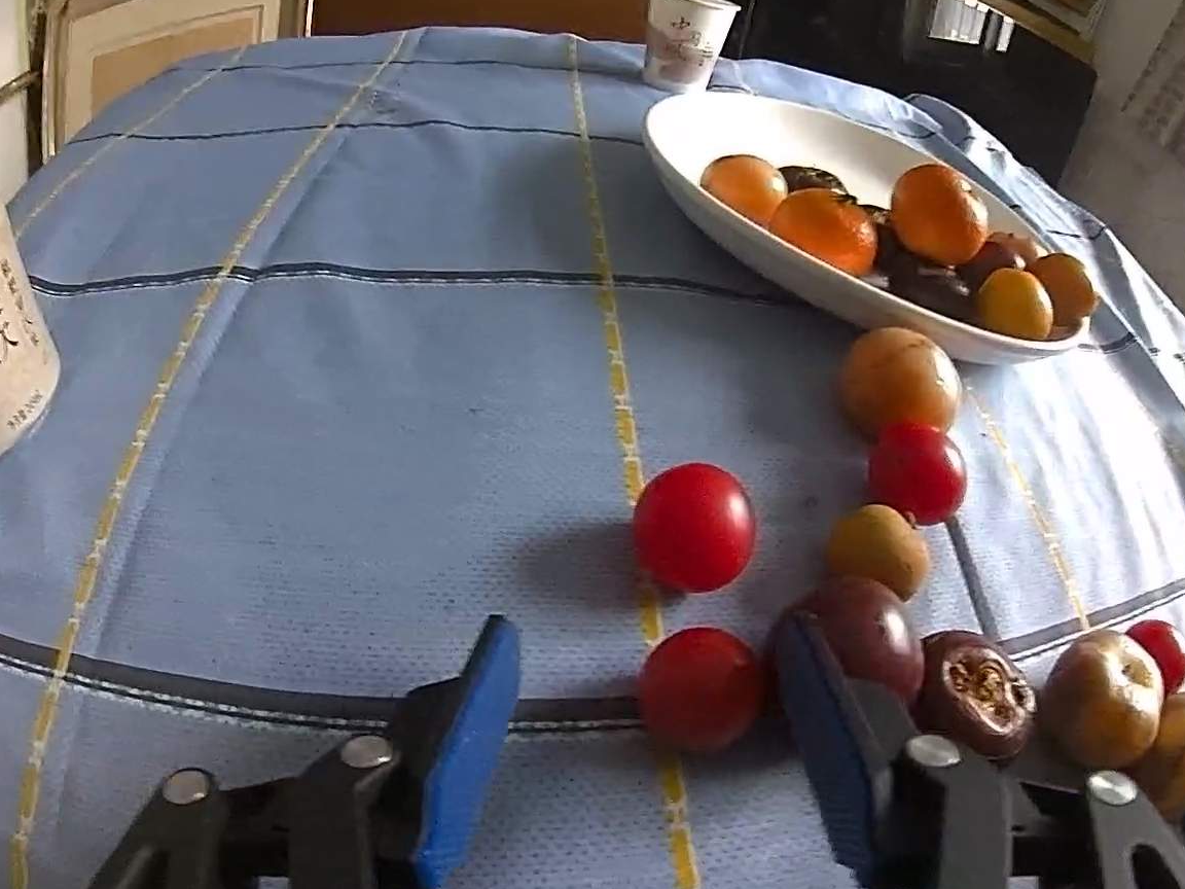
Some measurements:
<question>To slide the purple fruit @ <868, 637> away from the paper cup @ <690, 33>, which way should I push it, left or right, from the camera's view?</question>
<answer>right</answer>
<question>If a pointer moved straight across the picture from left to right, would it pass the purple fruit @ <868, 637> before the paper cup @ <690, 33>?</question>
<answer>no</answer>
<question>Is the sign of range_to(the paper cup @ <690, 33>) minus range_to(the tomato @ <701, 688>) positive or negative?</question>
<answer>positive</answer>
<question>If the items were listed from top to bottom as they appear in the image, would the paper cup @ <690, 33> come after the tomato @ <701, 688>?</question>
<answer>no</answer>
